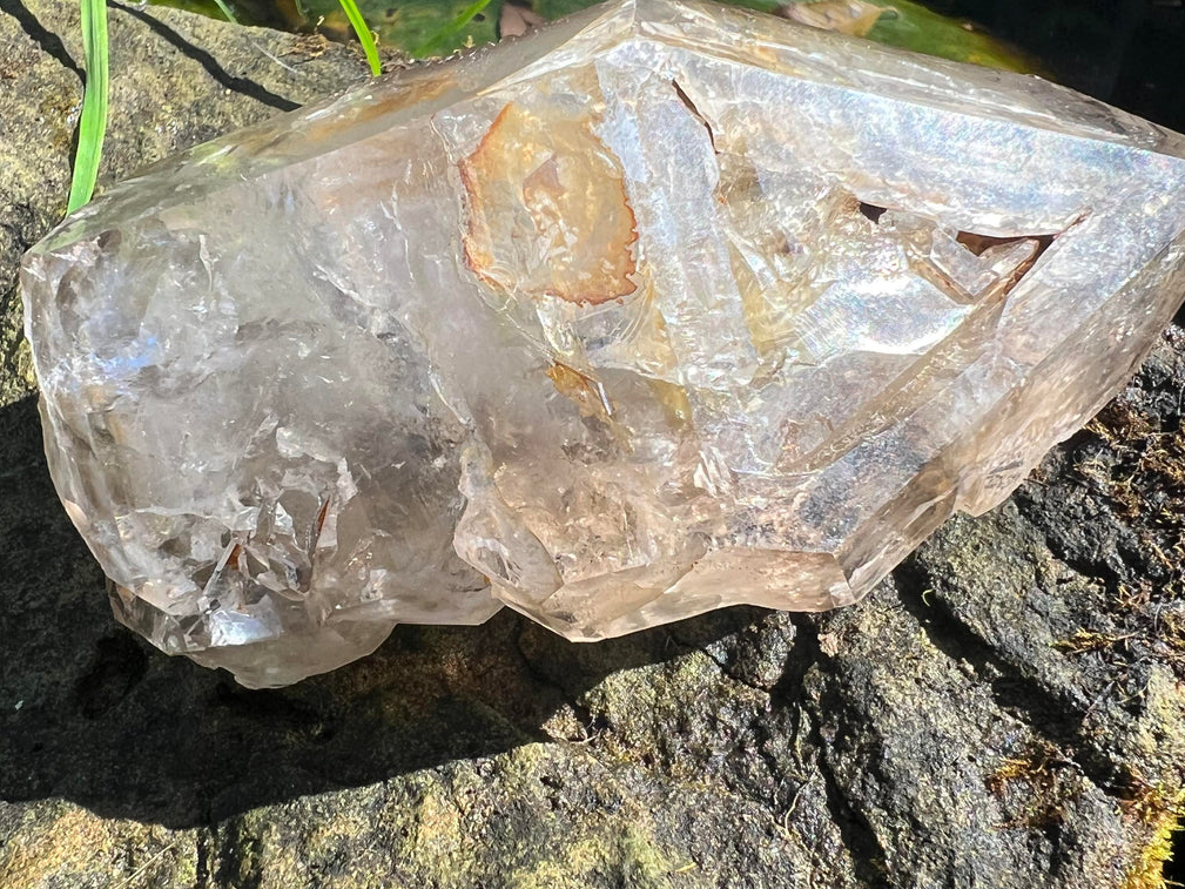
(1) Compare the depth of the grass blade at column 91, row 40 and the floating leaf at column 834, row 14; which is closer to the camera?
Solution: Between the grass blade at column 91, row 40 and the floating leaf at column 834, row 14, the one more in the foreground is the grass blade.
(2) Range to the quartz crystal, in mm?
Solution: Relative to the camera, the quartz crystal sits at a depth of 186 mm.
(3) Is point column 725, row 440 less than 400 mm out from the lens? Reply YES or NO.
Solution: YES
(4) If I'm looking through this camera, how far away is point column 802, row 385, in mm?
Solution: The range from the camera to point column 802, row 385 is 189 mm.
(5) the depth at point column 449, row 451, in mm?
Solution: In this image, the depth of point column 449, row 451 is roughly 191 mm.
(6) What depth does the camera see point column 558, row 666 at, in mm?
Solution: In this image, the depth of point column 558, row 666 is roughly 211 mm.
